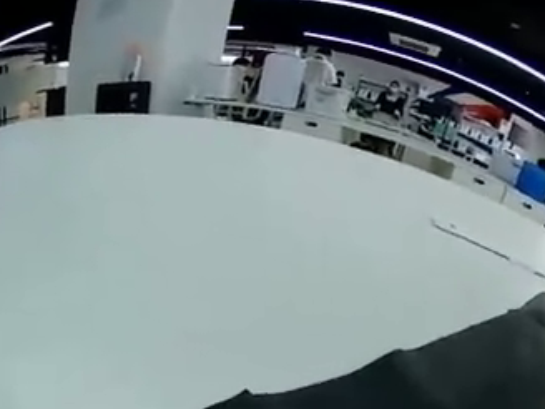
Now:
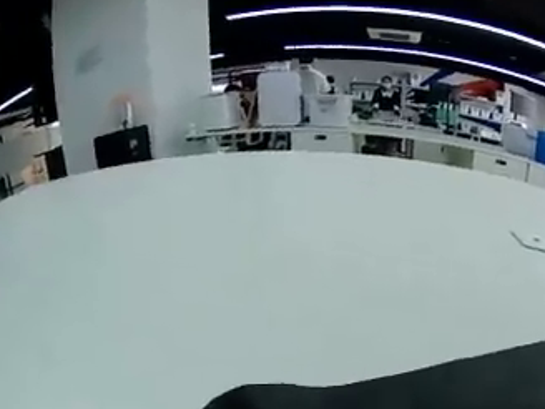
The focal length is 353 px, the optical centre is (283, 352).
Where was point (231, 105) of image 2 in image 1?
[234, 78]
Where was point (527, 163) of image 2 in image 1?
[505, 187]
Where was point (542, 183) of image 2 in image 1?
[516, 209]
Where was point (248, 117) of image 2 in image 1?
[248, 92]
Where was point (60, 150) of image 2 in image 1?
[63, 90]
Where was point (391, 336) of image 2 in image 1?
[288, 251]
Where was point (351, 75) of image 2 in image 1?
[361, 73]
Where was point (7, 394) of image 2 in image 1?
[3, 251]
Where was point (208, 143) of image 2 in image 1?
[205, 110]
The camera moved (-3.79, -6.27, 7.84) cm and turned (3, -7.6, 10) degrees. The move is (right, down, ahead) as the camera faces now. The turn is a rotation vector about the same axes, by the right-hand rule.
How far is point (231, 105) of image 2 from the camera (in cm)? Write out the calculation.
In image 1: (234, 78)
Lens distortion: too large to triangulate
Depth ≈ 177.6 cm
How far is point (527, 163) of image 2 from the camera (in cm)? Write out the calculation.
In image 1: (505, 187)
Lens distortion: too large to triangulate
Depth ≈ 155.9 cm
